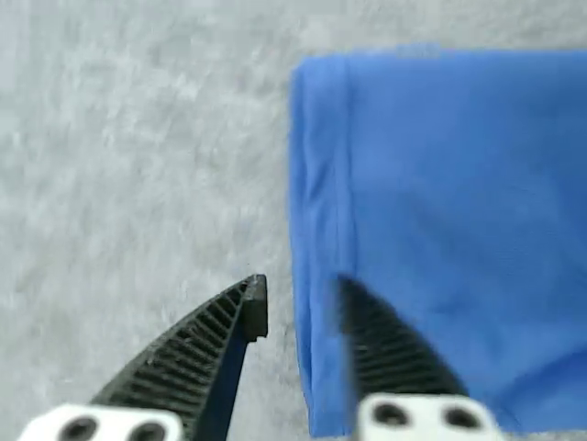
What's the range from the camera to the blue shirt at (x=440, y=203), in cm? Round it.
Around 17 centimeters
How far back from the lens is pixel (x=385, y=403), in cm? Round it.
Around 8 centimeters
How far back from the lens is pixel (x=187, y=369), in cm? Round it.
Around 9 centimeters
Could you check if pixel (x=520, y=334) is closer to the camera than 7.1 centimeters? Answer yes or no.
No
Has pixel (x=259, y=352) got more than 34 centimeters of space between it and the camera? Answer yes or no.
No
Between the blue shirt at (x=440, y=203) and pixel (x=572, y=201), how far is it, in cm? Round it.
Around 5 centimeters
